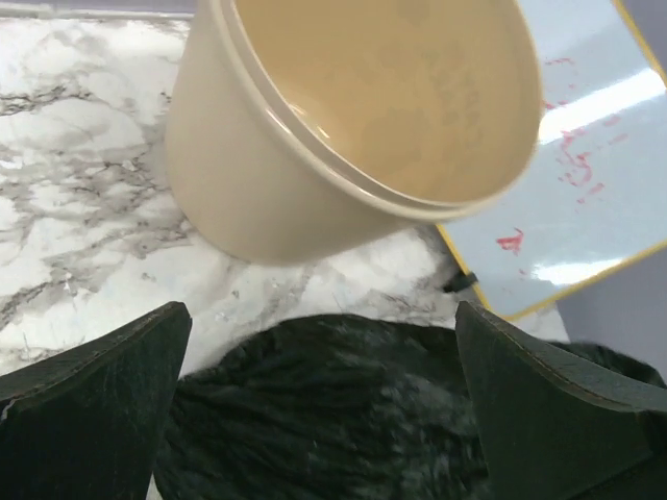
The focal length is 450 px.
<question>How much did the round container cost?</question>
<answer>I can't tell its price from the photo.</answer>
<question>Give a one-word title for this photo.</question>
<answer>Container</answer>
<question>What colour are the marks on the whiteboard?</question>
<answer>The marks are red.</answer>
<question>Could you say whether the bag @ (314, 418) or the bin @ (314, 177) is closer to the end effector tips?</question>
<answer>Should be the bin.</answer>
